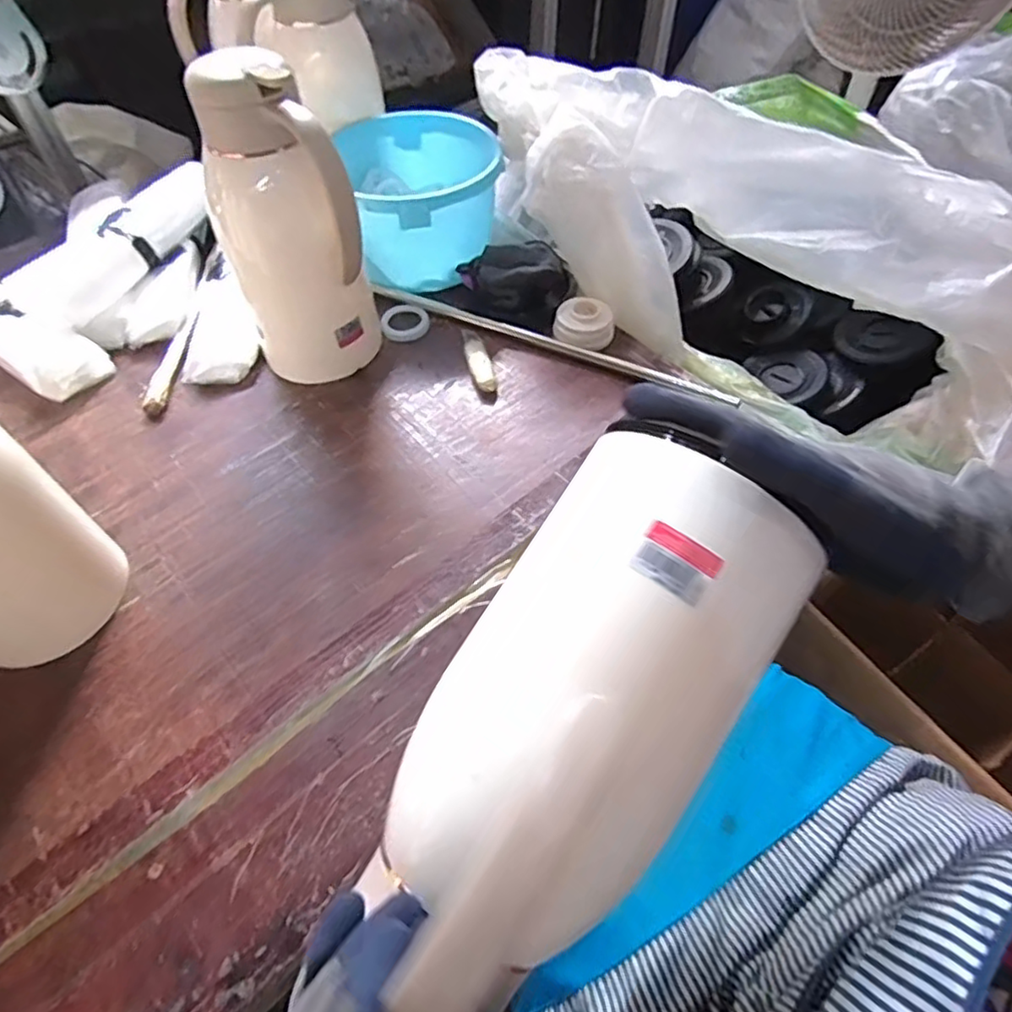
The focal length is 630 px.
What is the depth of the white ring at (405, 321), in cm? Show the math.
Endpoints: (380, 323), (430, 323)
Real size ≈ 5.8 cm
Size in pixels = 430 - 380 = 50 px
Depth = focal length · real size / size in pixels = 630 · 5.8 / 50 = 73.1 cm
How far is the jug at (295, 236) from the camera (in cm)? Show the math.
Endpoints: (250, 46), (318, 384)
Real size ≈ 32.4 cm
Size in pixels = √((318 - 250)² + (384 - 46)²) = 345 px
Depth = focal length · real size / size in pixels = 630 · 32.4 / 345 = 59.2 cm
